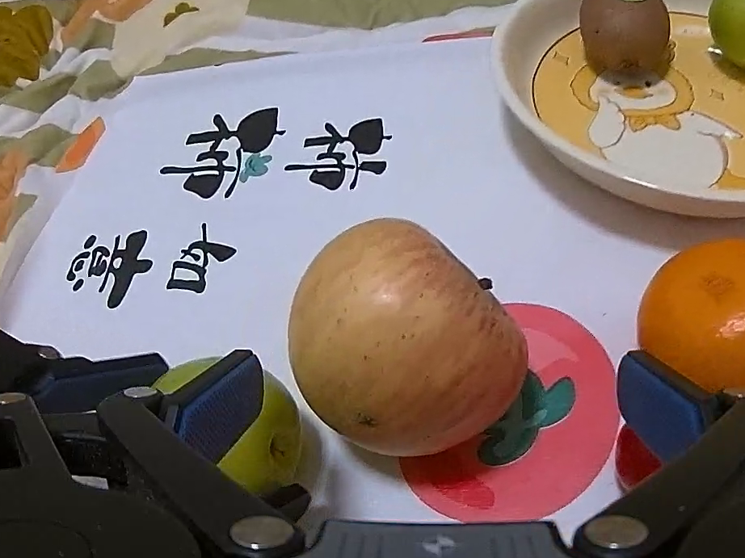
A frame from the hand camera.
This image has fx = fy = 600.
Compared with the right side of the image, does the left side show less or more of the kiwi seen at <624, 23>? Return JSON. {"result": "less"}
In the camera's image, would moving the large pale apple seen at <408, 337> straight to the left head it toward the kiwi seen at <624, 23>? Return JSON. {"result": "no"}
